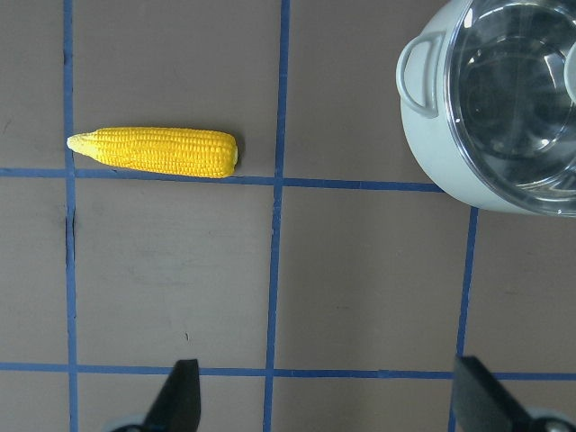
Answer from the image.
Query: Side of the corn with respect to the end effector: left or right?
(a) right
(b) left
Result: b
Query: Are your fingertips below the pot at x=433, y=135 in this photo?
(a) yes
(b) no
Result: a
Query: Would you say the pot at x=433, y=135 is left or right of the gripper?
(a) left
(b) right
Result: b
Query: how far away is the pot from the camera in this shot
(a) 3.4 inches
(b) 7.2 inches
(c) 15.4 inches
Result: c
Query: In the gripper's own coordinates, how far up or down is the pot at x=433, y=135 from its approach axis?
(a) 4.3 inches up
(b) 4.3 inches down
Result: a
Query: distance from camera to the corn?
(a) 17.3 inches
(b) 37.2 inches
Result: a
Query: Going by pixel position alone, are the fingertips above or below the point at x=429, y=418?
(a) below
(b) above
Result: b
